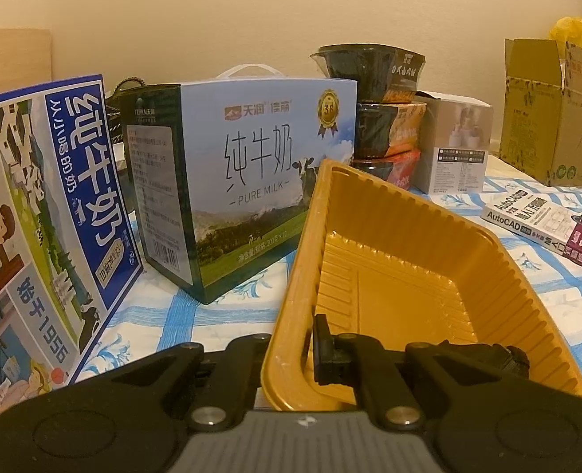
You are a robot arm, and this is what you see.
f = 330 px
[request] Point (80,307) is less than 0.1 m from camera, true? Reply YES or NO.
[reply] NO
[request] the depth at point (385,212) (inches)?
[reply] Somewhere near 12.7 in.
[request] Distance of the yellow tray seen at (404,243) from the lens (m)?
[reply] Estimated at 0.332 m.
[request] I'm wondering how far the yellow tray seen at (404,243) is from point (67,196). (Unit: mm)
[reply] About 324 mm apart.
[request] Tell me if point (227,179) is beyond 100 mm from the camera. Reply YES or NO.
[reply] YES
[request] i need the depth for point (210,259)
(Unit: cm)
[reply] It's 29.7 cm away.
